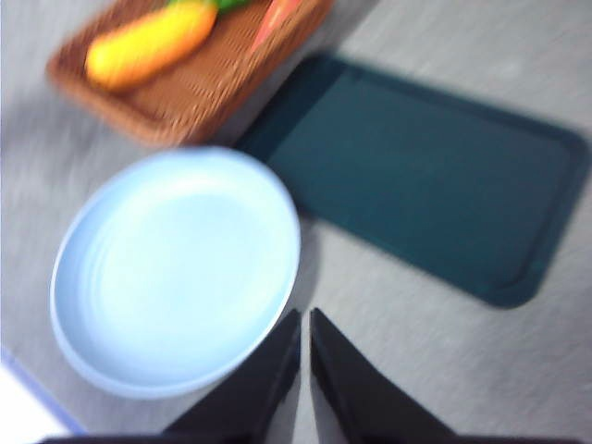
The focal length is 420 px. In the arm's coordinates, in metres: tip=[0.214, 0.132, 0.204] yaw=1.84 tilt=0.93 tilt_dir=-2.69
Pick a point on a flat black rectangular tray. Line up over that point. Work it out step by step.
Flat black rectangular tray: pixel (435, 176)
Where the gripper would land: (363, 404)
Error right in the picture: about 0.069 m
Error up in the picture: about 0.168 m
Picture right, in the arm's axes = (cos(yaw), sin(yaw)) = (cos(1.84), sin(1.84)) = (-0.266, 0.964)
Picture up, in the arm's axes = (-sin(yaw), cos(yaw)) = (-0.964, -0.266)
Move = error right * picture right + error up * picture up = 0.069 * (-0.266, 0.964) + 0.168 * (-0.964, -0.266) = (-0.180, 0.022) m
New position = tip + move = (0.214, 0.132) + (-0.180, 0.022) = (0.034, 0.154) m
Distance to move = sqrt((-0.180)^2 + 0.022^2) = 0.181 m
Already lined up (within 0.02 m)? 0.181 >= 0.02, so no
